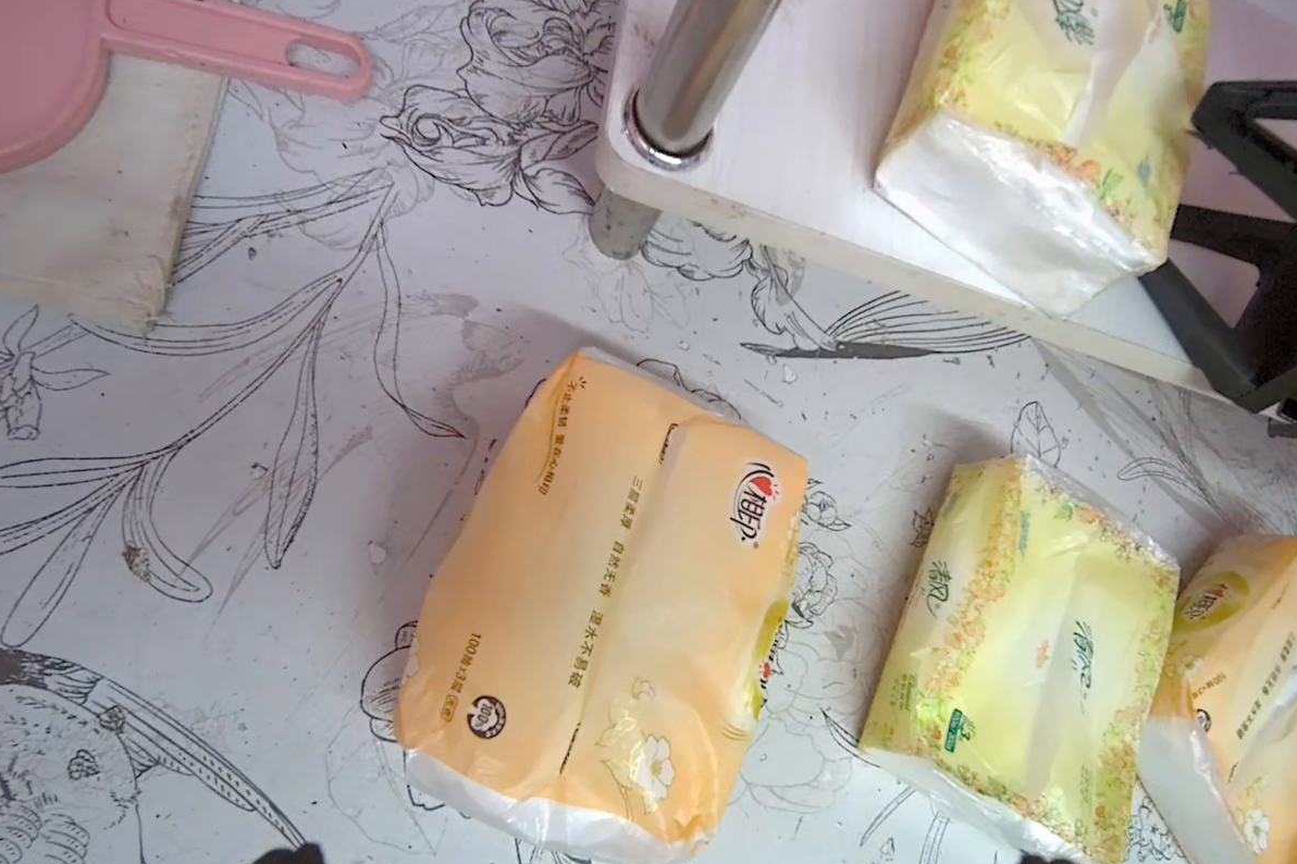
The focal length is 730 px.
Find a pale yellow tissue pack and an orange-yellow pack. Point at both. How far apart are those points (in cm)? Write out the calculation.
Pale yellow tissue pack: pixel (609, 595), depth ≈ 21.9 cm
Orange-yellow pack: pixel (1276, 714), depth ≈ 31.1 cm
Offset across the image ≈ 28.3 cm
Depth offset = 31.1 − 21.9 = 9.2 cm
Straight-line distance = √(offset across the image² + depth offset²) = √(28.3² + 9.2²) = 29.8 cm
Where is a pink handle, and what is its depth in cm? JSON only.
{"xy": [167, 24], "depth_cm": 24.6}
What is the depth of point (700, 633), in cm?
22.4
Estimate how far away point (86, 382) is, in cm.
22.6
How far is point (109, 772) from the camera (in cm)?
20.8
